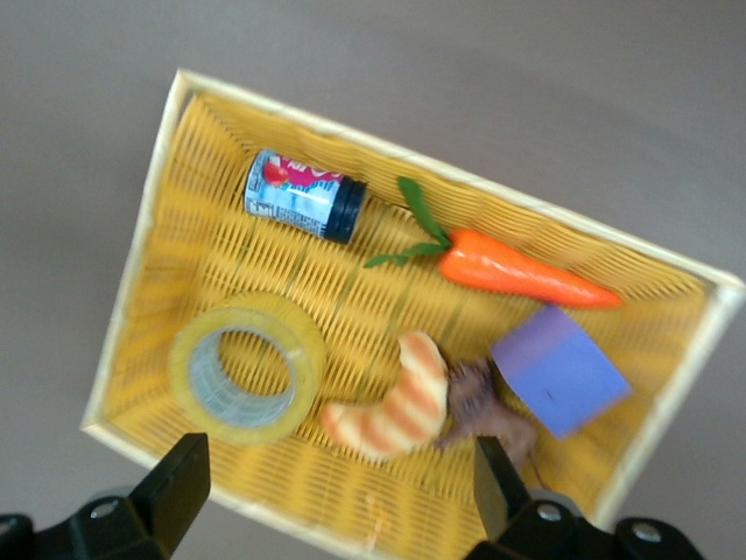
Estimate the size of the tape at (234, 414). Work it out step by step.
Real span ≈ 12.0 cm
Opposite edges: (182, 407), (320, 333)
Apparent span = √((320 − 182)² + (407 − 333)²) = 157 px
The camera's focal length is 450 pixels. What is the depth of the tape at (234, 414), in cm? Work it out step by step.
Distance from the camera = focal length × real span ÷ apparent span = 450 × 12.0 ÷ 157 = 34.4 cm
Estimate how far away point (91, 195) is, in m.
0.369
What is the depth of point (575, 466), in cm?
34.8
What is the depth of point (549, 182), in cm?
34.4
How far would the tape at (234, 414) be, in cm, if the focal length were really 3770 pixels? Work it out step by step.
Distance from the camera = focal length × real span ÷ apparent span = 3770 × 12.0 ÷ 157 = 288.2 cm
